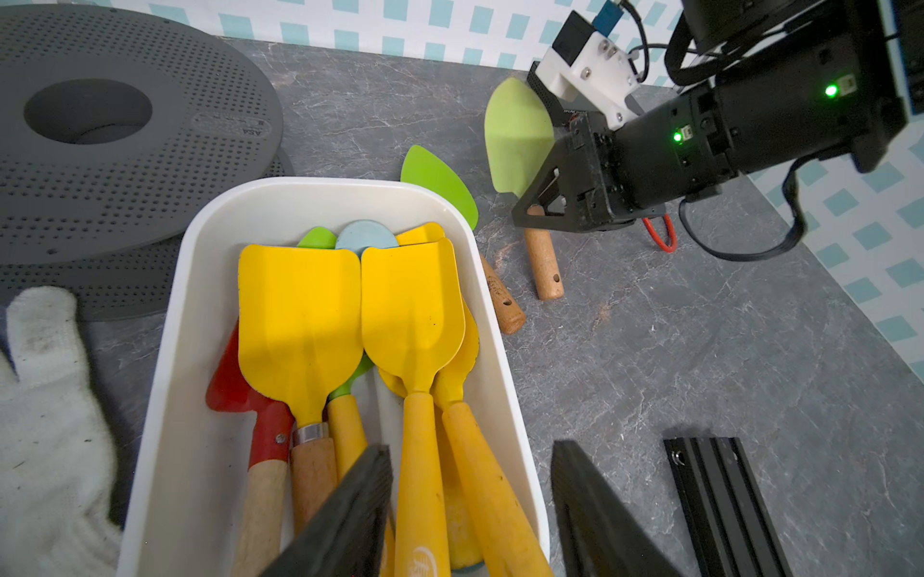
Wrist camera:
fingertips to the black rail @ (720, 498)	Right by 18.6cm, down by 15.4cm and forward by 8.0cm.
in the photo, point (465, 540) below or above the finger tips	Below.
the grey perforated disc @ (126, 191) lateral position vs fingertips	Left by 18.1cm.
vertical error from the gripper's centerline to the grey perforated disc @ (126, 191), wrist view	Up by 5.0cm.
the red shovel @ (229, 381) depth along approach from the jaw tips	6.8cm.
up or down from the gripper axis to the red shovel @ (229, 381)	Down.
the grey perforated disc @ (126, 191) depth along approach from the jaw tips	11.0cm.
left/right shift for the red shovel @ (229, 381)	Left by 12.6cm.
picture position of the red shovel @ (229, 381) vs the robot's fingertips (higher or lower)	Higher.
